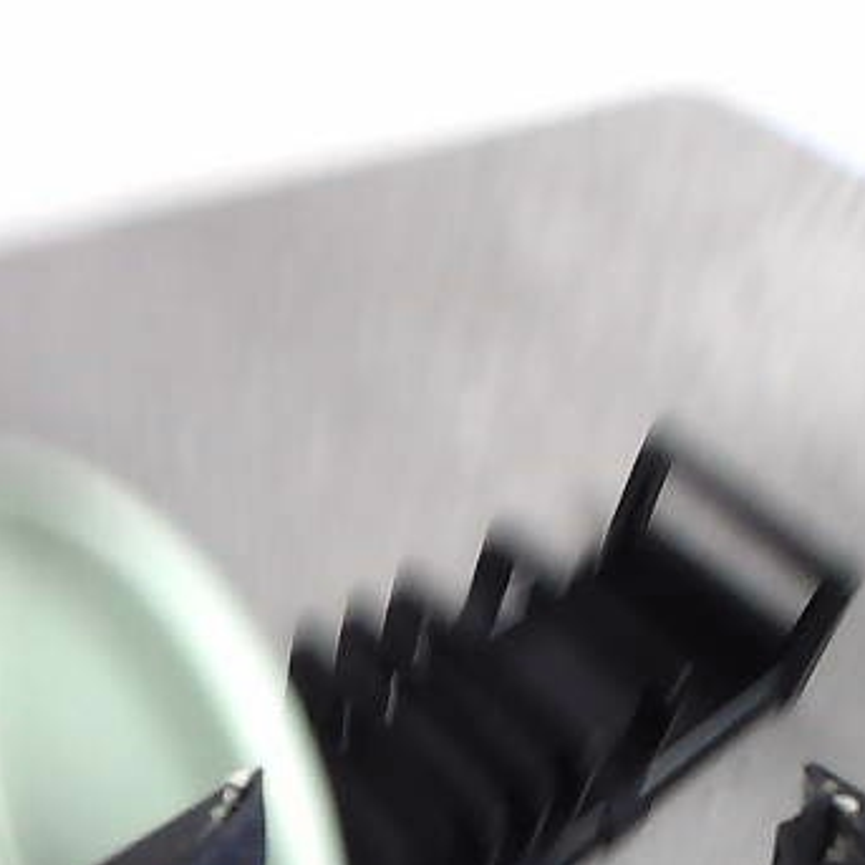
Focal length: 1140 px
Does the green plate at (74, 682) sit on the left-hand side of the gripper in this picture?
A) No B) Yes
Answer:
B
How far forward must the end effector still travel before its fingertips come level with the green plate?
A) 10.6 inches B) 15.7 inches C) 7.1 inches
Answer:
C
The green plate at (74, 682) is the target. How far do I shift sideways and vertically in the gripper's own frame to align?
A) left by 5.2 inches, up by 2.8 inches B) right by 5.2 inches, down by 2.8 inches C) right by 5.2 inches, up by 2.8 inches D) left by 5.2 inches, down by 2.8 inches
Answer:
D
